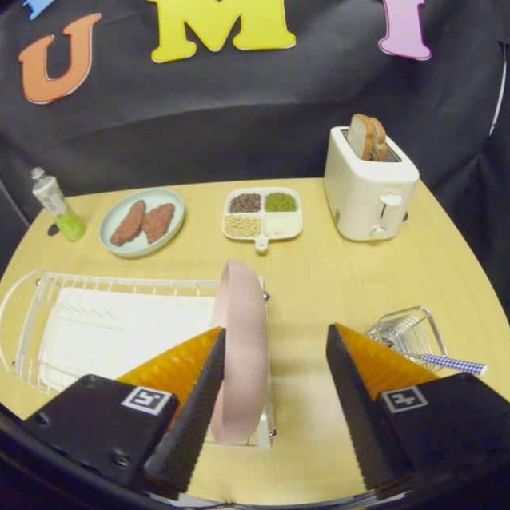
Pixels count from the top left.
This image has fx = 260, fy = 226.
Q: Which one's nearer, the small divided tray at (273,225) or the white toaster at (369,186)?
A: the white toaster
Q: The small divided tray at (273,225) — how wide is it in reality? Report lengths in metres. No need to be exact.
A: 0.17 m
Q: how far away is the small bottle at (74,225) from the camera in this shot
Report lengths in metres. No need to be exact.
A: 0.46 m
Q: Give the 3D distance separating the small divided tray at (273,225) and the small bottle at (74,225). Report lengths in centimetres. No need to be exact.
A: 47 cm
